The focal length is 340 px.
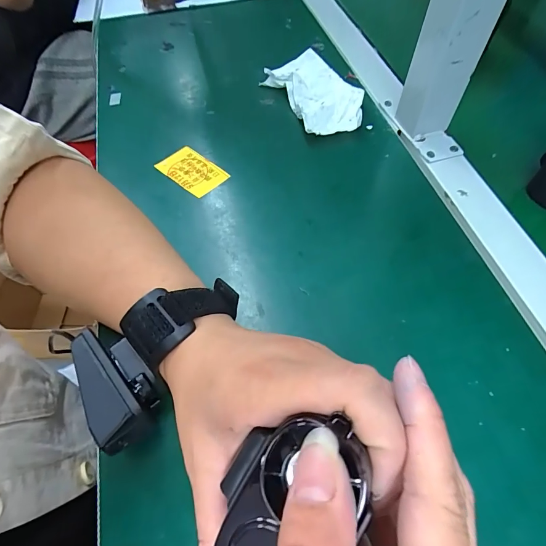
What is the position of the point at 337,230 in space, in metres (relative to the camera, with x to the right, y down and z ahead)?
(0.055, -0.036, 0.297)

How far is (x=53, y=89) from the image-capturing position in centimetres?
63.3

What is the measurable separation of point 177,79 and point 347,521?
512mm

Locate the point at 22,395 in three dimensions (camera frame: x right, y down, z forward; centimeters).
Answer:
(-14.4, 7.0, 19.8)

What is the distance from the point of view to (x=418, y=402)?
121 millimetres

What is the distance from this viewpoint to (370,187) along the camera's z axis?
1.060 ft

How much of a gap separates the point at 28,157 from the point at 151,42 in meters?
0.336

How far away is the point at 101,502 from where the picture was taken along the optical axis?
0.193 meters

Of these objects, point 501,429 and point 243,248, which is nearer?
point 501,429

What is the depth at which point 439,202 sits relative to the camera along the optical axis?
306mm

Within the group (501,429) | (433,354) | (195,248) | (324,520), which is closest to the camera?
(324,520)

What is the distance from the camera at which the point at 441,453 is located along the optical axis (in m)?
0.113

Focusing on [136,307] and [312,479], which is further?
[136,307]

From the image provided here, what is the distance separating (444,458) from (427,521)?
1.9cm

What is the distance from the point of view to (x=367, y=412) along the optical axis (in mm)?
117

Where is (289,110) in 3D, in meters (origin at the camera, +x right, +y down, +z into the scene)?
(0.017, -0.174, 0.369)

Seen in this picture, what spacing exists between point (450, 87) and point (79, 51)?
2.126ft

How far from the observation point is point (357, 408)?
118 millimetres

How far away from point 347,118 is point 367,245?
5.56 inches

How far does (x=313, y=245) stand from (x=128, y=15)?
1.608 feet

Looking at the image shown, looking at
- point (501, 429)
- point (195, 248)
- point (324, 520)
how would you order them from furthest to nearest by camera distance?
point (195, 248)
point (501, 429)
point (324, 520)

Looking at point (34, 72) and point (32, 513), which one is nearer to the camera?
point (32, 513)

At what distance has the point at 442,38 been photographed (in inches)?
10.66
